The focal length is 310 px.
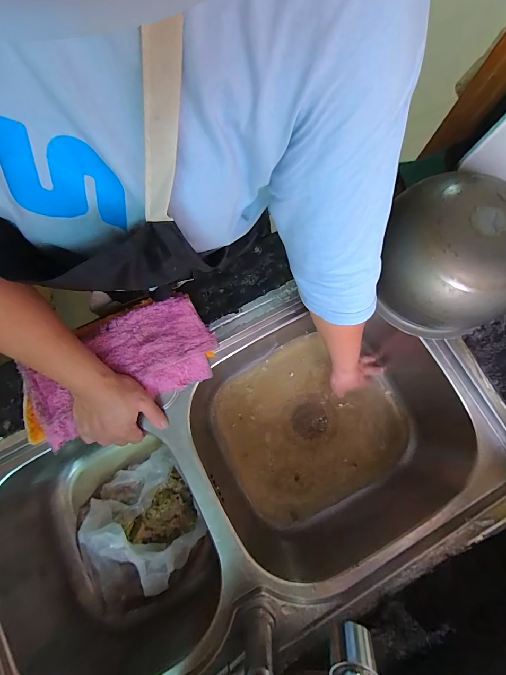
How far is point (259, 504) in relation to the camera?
578 mm

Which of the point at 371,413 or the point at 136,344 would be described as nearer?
the point at 136,344

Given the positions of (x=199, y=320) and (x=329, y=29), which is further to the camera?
(x=199, y=320)

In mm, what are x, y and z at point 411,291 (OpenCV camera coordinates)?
(209, -61, 405)

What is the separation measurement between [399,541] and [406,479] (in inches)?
5.95

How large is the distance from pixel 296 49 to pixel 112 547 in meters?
0.62

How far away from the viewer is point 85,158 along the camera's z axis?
0.20 meters

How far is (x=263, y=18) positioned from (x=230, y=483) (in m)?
0.61

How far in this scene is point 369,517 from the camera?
56.3 centimetres

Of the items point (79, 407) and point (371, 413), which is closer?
point (79, 407)

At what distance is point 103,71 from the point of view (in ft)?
0.53

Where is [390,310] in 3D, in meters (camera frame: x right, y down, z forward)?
(0.206, -0.040, 0.464)

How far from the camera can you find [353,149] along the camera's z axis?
0.703ft

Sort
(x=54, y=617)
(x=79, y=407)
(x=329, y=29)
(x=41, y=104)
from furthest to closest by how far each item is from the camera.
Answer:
(x=54, y=617) → (x=79, y=407) → (x=41, y=104) → (x=329, y=29)

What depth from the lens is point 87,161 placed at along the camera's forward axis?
0.663 feet

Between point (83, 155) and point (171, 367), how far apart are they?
288mm

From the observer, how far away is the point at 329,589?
41.0 centimetres

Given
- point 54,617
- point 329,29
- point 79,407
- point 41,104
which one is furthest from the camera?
point 54,617

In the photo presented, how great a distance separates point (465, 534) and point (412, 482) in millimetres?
135

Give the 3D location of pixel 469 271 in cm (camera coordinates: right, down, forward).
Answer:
(25.7, -7.8, 36.6)

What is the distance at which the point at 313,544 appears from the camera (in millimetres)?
566

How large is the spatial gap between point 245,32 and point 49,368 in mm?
346

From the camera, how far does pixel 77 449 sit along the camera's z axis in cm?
56.2
